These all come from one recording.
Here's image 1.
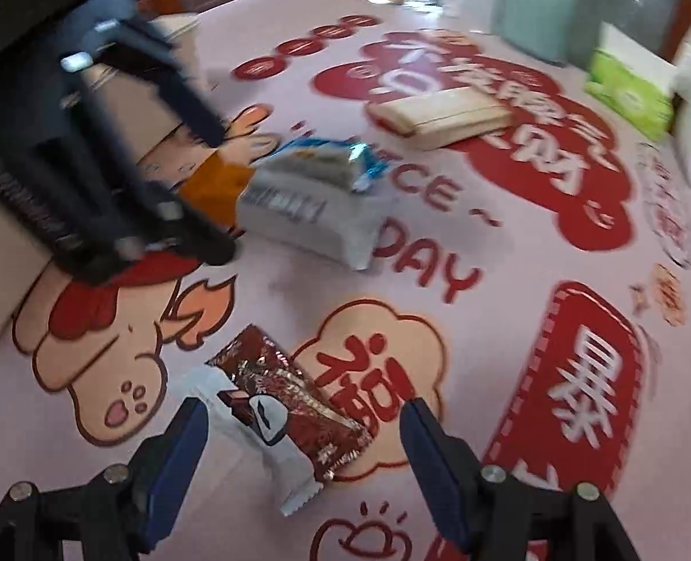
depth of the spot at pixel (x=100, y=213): 8 centimeters.
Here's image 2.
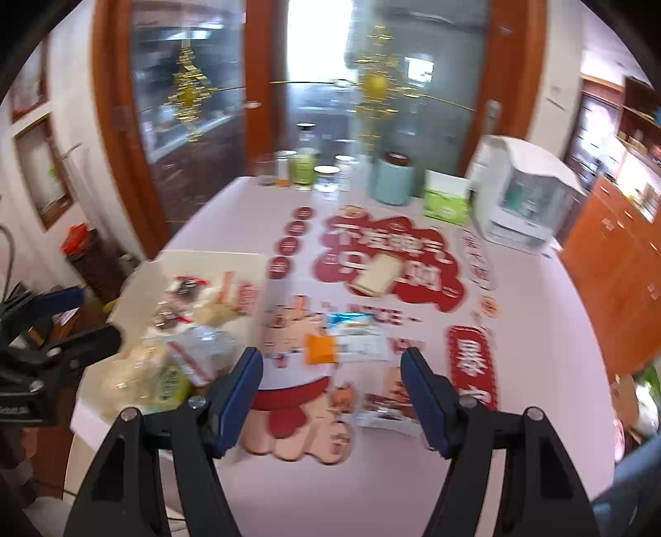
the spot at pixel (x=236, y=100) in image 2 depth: 61 centimeters.
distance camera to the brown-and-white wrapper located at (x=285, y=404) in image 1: 14 centimeters.
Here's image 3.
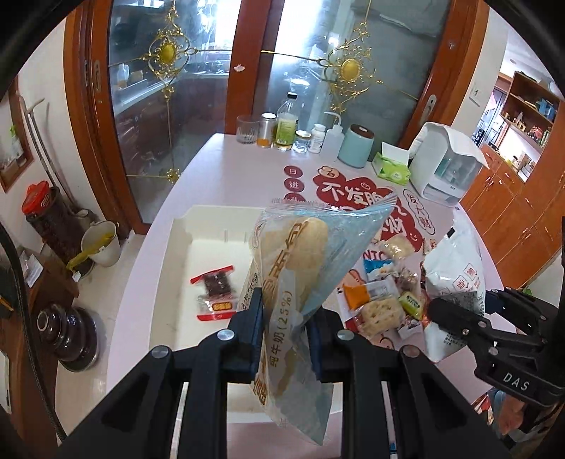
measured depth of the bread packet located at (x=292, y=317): 8 centimeters.
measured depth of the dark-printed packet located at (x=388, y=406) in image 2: 31 centimeters.
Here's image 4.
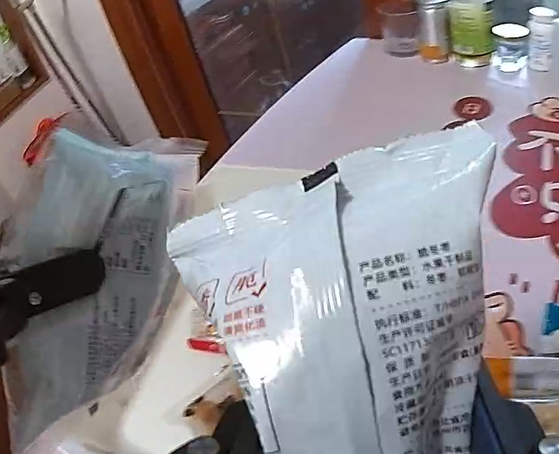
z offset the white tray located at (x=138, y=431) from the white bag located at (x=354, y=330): 29 centimeters.
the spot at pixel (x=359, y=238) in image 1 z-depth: 18 centimeters.
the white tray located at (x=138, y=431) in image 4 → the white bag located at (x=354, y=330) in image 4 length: 37 centimeters.
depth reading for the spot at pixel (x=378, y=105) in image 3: 62 centimeters.
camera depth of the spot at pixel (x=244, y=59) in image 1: 33 centimeters.
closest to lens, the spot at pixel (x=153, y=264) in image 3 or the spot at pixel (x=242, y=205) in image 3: The spot at pixel (x=153, y=264) in image 3.
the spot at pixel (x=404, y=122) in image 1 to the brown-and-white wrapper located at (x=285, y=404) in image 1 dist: 21 centimeters.
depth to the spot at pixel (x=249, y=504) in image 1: 13 centimeters.
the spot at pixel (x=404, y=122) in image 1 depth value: 25 centimeters.
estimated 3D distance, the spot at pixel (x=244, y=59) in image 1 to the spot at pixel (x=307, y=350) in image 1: 34 centimeters.
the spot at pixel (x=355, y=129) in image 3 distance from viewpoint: 63 centimeters.
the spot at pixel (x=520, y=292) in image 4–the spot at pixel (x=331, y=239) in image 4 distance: 34 centimeters.
